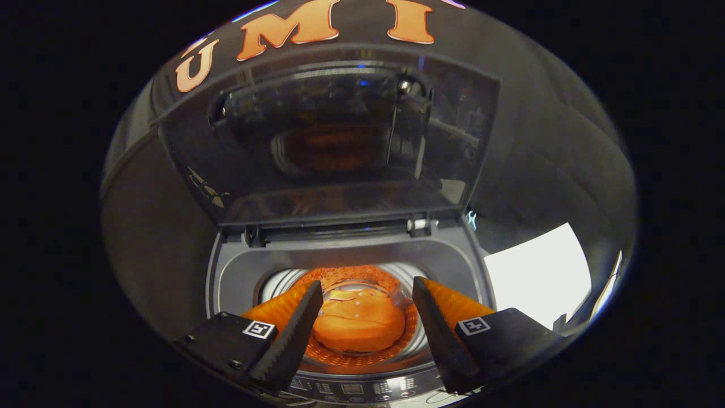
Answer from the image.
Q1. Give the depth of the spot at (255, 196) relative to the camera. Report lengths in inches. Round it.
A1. 9 in

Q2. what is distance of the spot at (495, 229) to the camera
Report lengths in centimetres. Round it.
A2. 105 cm

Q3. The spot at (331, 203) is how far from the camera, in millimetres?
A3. 244 mm

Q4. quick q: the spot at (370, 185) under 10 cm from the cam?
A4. No

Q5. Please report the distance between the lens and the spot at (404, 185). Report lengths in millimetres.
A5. 233 mm

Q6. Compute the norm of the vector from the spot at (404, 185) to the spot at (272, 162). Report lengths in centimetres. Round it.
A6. 17 cm

